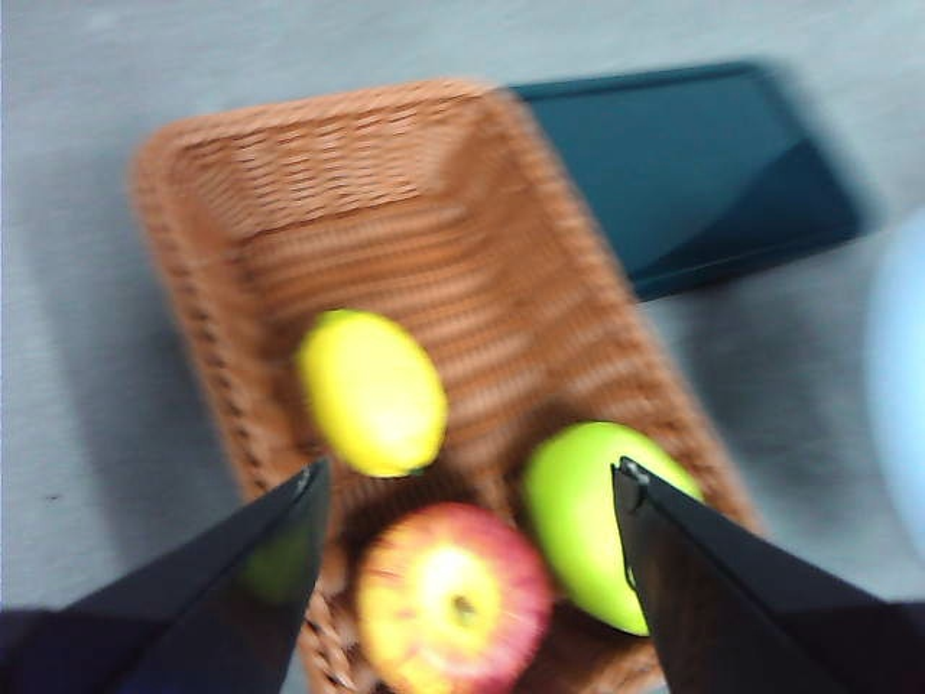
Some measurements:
Q: Is the breadth of the lemon smaller than 0.03 meters?
A: Yes
B: No
A: B
Q: Is it the lemon or the wicker basket that's farther from the camera?
A: the wicker basket
B: the lemon
A: A
